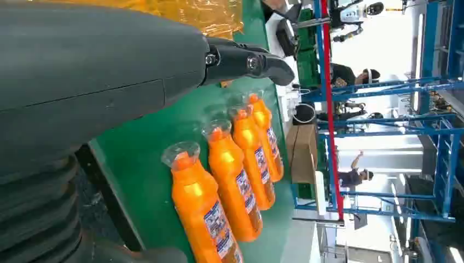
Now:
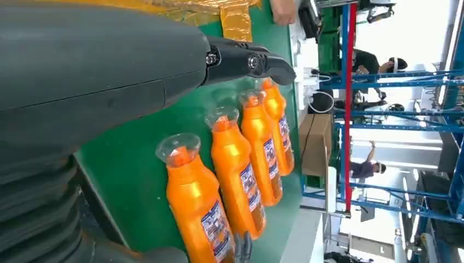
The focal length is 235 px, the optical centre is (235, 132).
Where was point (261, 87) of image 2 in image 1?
[248, 101]
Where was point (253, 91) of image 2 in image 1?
[241, 105]
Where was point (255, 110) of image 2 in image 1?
[244, 122]
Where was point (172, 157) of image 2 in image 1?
[175, 161]
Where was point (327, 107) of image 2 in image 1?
[310, 117]
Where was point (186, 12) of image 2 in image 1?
hidden
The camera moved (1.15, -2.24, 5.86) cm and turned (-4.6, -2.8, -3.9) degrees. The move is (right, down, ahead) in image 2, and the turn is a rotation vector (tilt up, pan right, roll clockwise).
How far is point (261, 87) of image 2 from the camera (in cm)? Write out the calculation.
In image 1: (248, 101)
Lens distortion: small
With the camera's turn undone = (248, 101) rotated by (4.6, 2.8, 3.9) degrees = (263, 83)
Disparity in y = 83 - 87 = -4 px, too small to triangulate
Depth ≈ 61.3 cm
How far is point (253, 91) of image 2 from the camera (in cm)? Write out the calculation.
In image 1: (241, 105)
Lens distortion: small
With the camera's turn undone = (241, 105) rotated by (4.6, 2.8, 3.9) degrees = (255, 86)
Disparity in y = 86 - 91 = -5 px, too small to triangulate
Depth ≈ 55.0 cm
